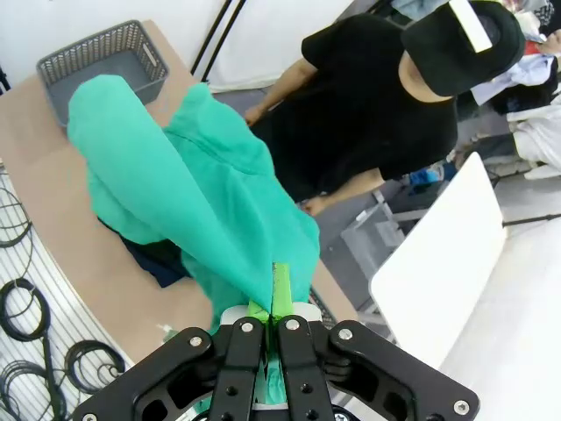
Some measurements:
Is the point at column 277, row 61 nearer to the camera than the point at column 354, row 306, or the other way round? the point at column 277, row 61
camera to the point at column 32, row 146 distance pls 63 centimetres
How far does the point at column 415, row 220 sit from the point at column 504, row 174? 143 centimetres
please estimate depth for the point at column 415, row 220 229 centimetres
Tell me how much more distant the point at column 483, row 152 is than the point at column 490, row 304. 98 centimetres
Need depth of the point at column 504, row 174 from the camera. 270 centimetres
